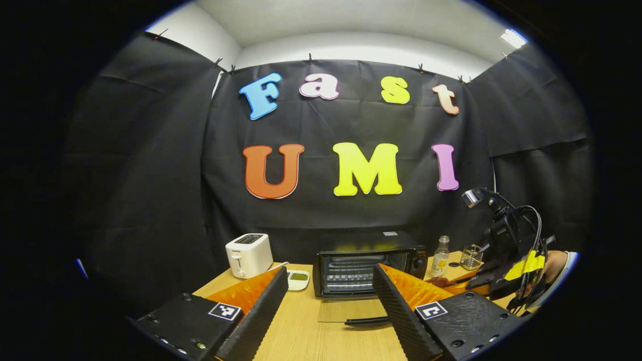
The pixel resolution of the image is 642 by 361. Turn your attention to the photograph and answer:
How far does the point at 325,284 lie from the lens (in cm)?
44.2

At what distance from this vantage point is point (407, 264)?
0.41 metres

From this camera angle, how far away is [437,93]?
84.7 centimetres

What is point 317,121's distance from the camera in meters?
0.85

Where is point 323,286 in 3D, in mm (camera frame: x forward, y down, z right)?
(426, 337, 2)

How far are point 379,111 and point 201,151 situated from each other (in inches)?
36.96

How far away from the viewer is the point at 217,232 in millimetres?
786

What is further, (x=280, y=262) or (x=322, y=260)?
(x=280, y=262)

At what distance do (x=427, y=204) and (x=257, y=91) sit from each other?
1.14m

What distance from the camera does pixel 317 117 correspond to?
852mm

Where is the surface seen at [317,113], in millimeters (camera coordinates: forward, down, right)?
(853, -385, -19)

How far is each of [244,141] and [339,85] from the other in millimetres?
609

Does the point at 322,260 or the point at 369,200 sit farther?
the point at 369,200

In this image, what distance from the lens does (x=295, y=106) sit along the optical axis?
86.3cm

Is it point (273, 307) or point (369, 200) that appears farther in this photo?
point (369, 200)

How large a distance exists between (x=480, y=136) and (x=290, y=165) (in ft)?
3.75

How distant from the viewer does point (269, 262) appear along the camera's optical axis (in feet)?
2.08
